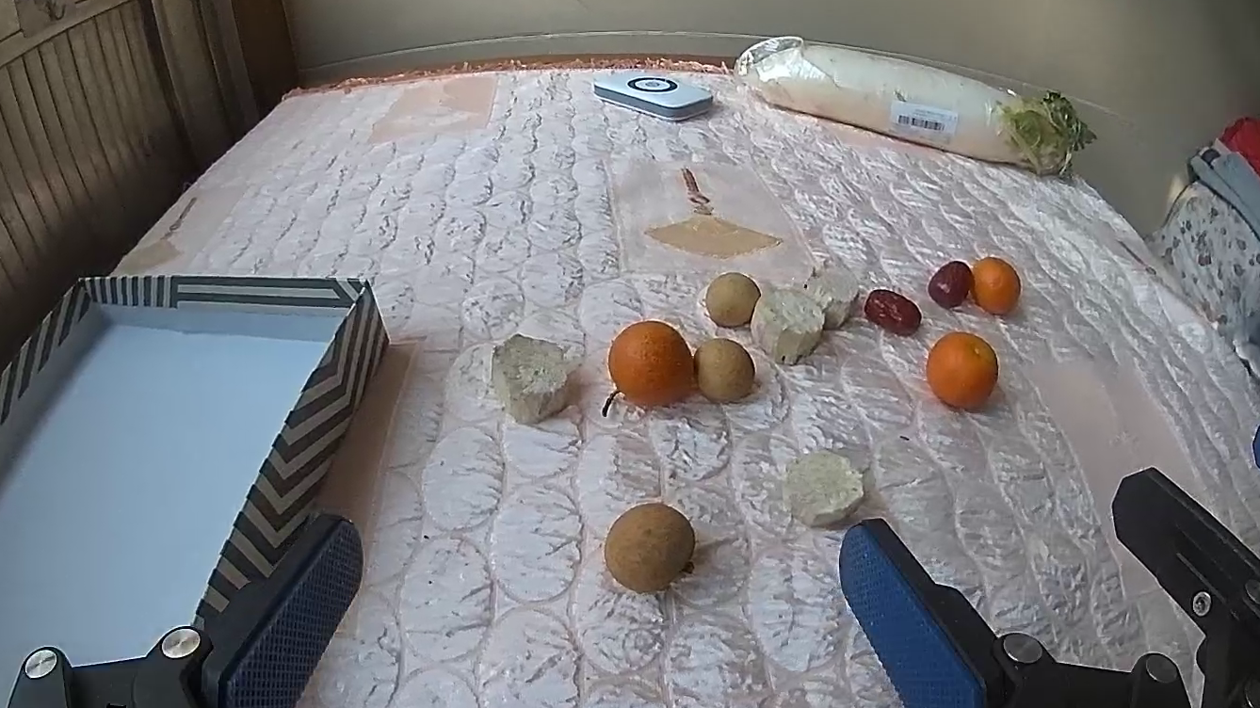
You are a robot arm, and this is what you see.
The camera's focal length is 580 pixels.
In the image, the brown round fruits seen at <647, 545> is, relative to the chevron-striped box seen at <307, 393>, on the right.
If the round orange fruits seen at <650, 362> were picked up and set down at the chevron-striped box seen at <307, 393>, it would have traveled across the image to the left.
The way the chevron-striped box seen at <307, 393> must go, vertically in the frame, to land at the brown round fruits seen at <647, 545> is down.
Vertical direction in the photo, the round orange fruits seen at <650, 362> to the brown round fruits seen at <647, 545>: down.
